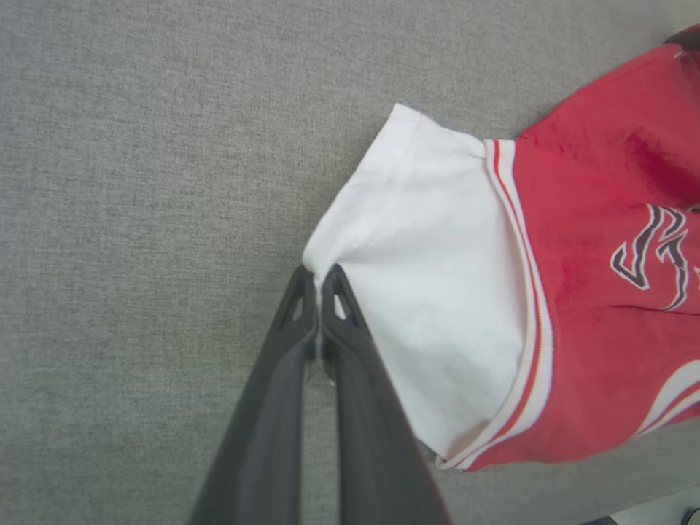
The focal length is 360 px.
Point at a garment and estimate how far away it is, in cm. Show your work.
Location: (585, 336)
Edges: (523, 132), (595, 452)
Apparent span = sqrt((595 - 523)^2 + (452 - 132)^2) = 328 px
Real span: about 16.0 cm
Depth = focal length * real span / apparent span = 360 * 16.0 / 328 = 17.6 cm
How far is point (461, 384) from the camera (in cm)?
14.0
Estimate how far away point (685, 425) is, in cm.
21.2
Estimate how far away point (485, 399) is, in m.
0.14
